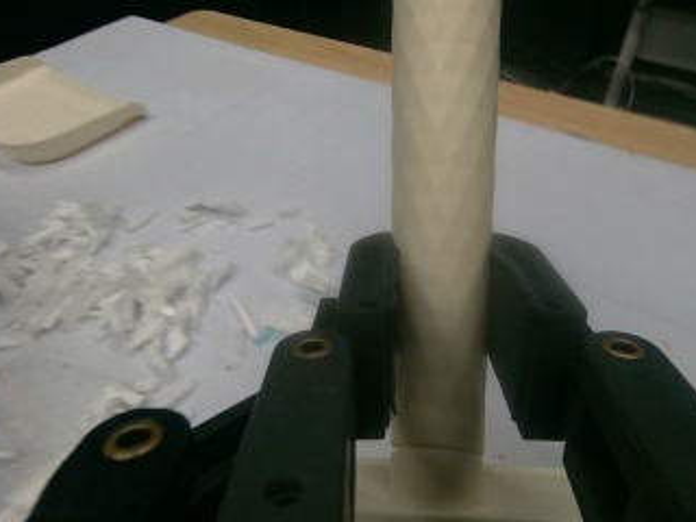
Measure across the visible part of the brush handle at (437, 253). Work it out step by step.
Actual size ≈ 1.8 cm
Edges: (399, 253), (488, 253)
Size in the image = 488 - 399 = 89 px
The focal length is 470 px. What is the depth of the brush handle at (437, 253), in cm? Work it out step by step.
Depth = focal length * actual size / size in the image = 470 * 1.8 / 89 = 9.5 cm
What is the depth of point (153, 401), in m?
0.23
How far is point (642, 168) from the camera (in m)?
0.35
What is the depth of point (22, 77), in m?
0.46
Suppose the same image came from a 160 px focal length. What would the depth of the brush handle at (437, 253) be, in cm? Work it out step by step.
Depth = focal length * actual size / size in the image = 160 * 1.8 / 89 = 3.2 cm
